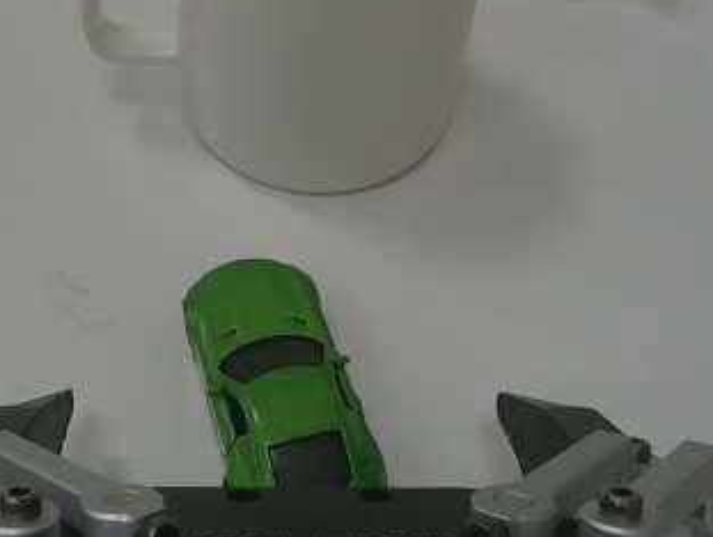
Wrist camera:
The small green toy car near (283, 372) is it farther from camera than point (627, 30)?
No.

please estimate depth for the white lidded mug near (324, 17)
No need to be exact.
23 cm.

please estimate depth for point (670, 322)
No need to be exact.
28 cm.

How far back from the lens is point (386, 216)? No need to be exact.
29 cm.

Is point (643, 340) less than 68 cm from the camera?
Yes.

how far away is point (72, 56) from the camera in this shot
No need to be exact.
31 cm.

